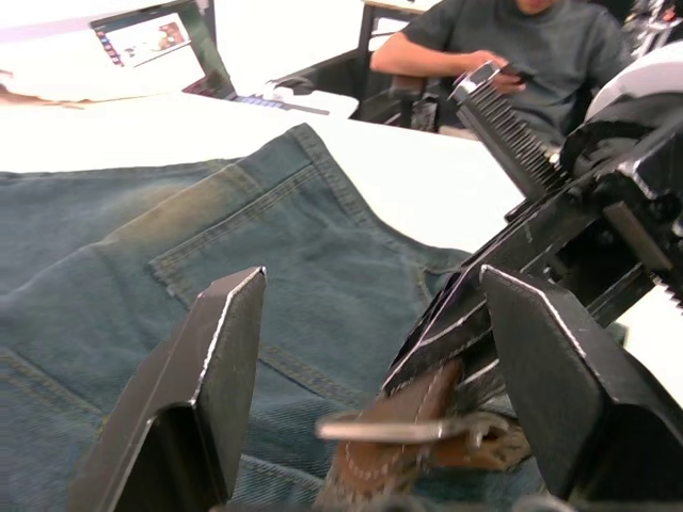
Q: distance between pixel (269, 196) and pixel (422, 19) in m? Roughly is fine. -> 0.89 m.
Q: distance between pixel (44, 383) and pixel (67, 464) in m? Roughly is fine. -> 0.04 m.
Q: distance between pixel (207, 350) and pixel (200, 208) in m? Roughly is fine. -> 0.26 m.
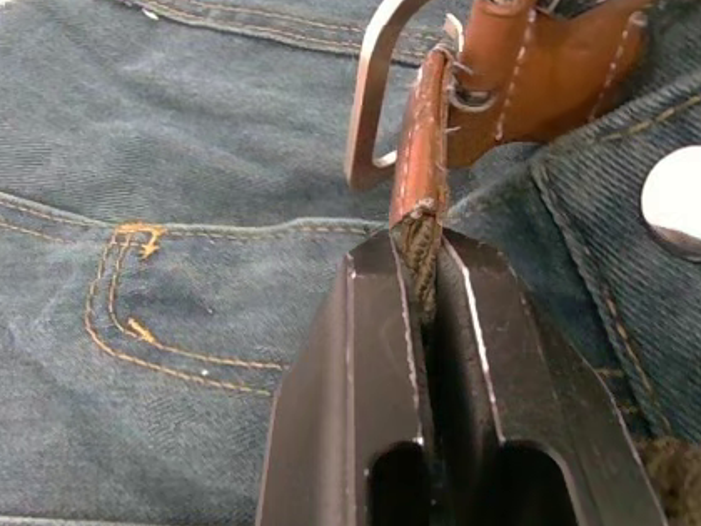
Q: distance between pixel (177, 124) and pixel (166, 409) in m? Roughly is fine. -> 0.10 m.
Q: distance between pixel (576, 366) and pixel (676, 179) in m? Roughly is fine. -> 0.05 m.
Q: distance between pixel (62, 186) and pixel (276, 80) in m? Roughly is fine. -> 0.07 m.
